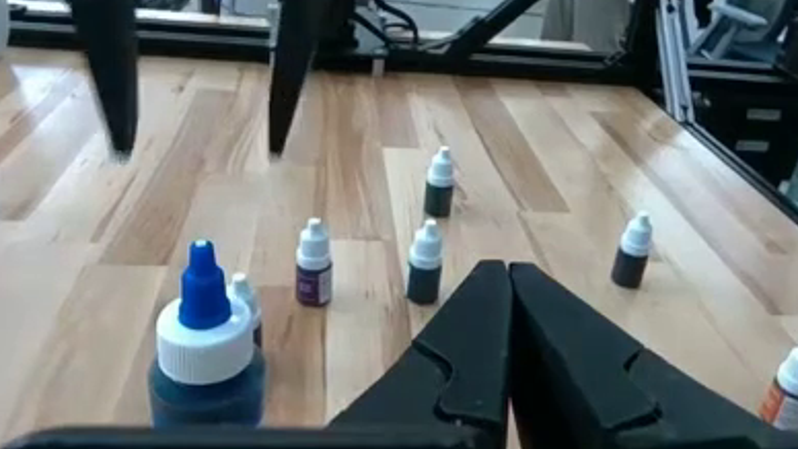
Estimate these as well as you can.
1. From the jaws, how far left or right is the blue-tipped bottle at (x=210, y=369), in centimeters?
It comes to 8.2 centimeters left.
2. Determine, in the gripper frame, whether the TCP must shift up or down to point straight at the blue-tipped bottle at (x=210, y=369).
The gripper should go down.
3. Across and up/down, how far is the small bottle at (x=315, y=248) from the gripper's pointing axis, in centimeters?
Move the gripper 8.5 centimeters left and 9.6 centimeters down.
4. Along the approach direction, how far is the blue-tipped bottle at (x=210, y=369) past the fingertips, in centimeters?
Roughly 6.6 centimeters ahead of the tips.
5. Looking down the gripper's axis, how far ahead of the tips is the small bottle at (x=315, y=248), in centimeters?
It's 22.0 centimeters.
